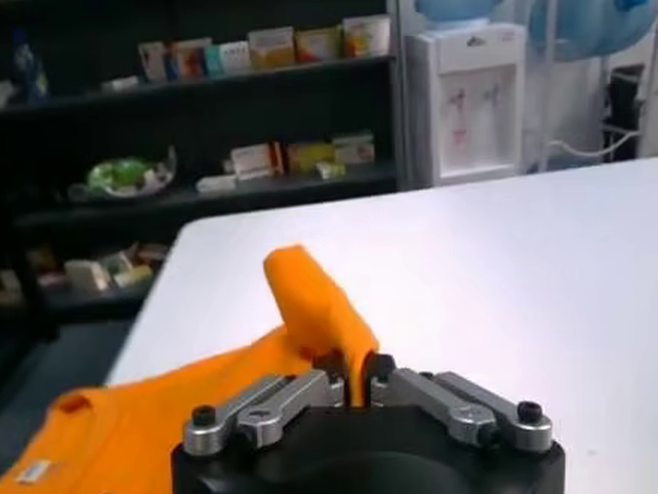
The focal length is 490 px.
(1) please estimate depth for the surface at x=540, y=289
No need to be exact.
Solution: 17 in.
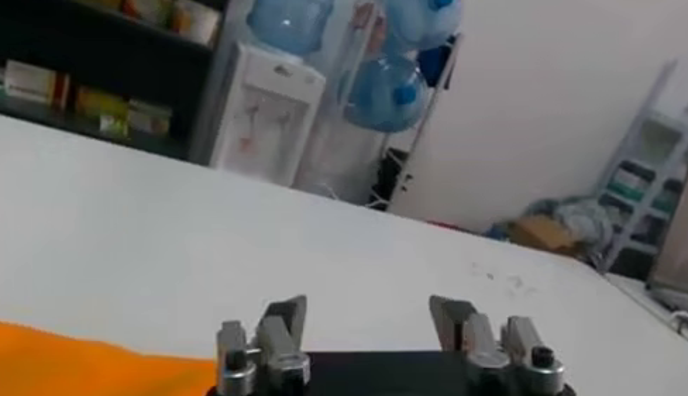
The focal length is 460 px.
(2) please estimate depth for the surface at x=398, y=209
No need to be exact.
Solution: 91 in.
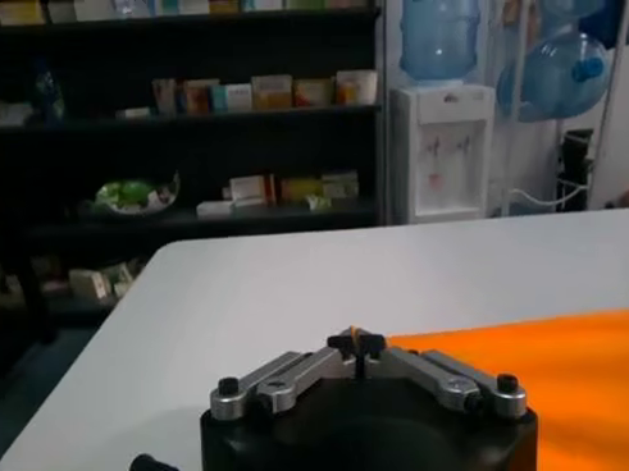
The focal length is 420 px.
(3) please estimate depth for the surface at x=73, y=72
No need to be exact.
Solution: 65 in.
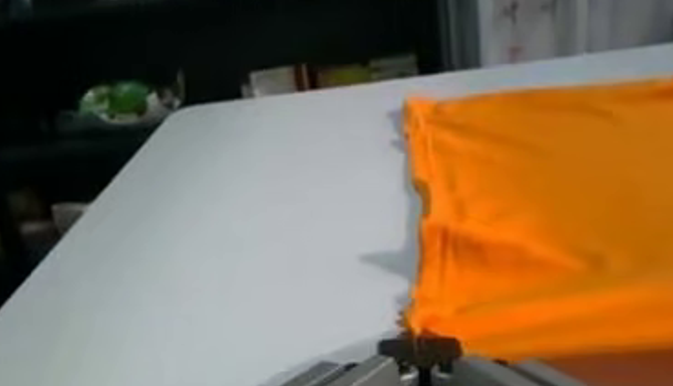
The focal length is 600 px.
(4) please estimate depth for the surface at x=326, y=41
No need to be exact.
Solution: 76 in.
